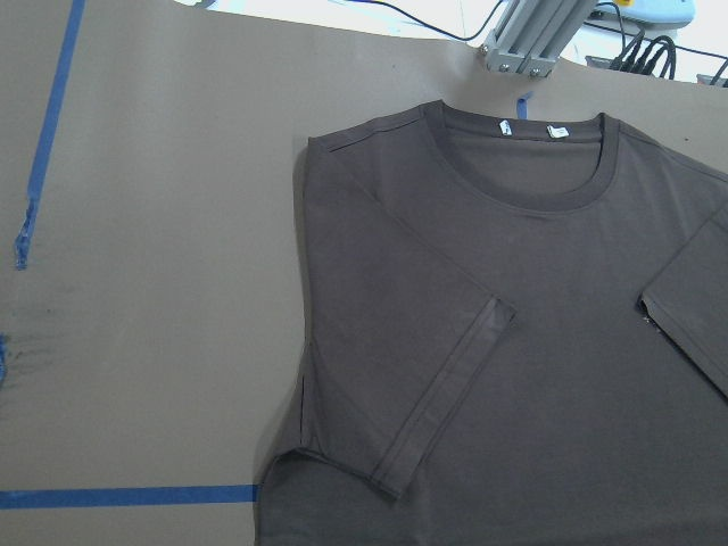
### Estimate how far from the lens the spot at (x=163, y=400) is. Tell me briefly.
Depth: 34.7 cm.

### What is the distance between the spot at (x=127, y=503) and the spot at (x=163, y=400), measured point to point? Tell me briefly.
Straight line: 6.3 cm.

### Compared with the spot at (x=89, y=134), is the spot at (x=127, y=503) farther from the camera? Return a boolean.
false

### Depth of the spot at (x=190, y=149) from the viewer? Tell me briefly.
Around 41.9 cm.

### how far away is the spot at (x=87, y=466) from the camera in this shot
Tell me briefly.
It's roughly 32.3 cm from the lens.

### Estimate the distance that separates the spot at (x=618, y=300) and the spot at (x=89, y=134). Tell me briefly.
44.9 cm or so.

